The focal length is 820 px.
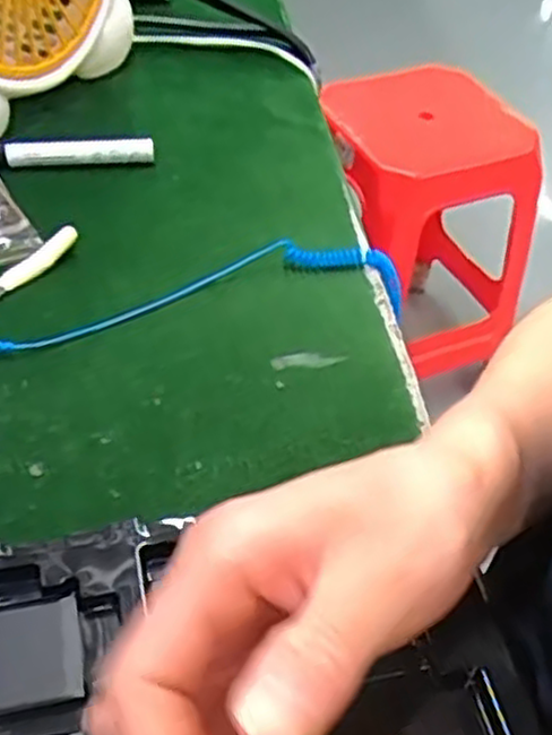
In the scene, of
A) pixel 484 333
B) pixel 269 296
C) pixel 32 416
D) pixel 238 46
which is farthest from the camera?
pixel 484 333

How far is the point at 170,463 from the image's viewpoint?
0.41 meters

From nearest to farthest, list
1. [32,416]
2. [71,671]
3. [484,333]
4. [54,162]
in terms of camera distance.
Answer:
[71,671] → [32,416] → [54,162] → [484,333]

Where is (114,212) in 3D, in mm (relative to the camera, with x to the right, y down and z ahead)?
(-109, -101, 570)

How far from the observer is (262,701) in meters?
0.17

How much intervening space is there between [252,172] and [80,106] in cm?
14.9

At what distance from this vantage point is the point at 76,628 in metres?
0.31

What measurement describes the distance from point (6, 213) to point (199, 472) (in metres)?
0.24

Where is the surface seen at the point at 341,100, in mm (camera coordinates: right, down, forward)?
(93, -379, 1267)

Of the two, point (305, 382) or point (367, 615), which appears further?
point (305, 382)

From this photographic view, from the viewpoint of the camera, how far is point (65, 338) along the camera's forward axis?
47.3cm

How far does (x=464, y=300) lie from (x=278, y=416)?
51.35 inches

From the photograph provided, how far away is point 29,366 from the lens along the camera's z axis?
46.0 cm

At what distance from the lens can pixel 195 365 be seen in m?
0.47

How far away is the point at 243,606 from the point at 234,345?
0.29 meters

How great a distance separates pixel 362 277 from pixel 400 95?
87.9 centimetres

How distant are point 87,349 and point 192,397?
7.1 centimetres

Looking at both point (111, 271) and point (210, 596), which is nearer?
point (210, 596)

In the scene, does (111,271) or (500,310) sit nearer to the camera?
(111,271)

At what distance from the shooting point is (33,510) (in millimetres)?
387

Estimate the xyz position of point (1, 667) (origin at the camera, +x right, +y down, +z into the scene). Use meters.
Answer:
(-0.105, 0.114, 0.296)

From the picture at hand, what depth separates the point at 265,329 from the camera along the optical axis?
490mm

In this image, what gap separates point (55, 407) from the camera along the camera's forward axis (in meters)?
0.43
